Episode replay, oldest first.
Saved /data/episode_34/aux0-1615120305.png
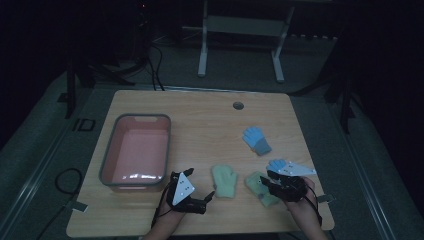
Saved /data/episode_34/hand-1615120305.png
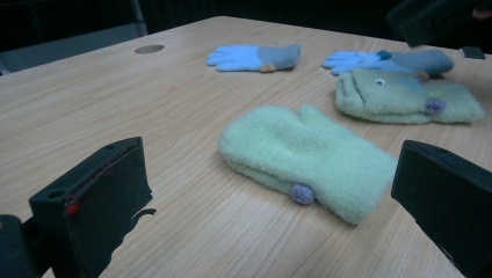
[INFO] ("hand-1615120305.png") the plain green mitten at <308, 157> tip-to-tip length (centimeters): 10.7
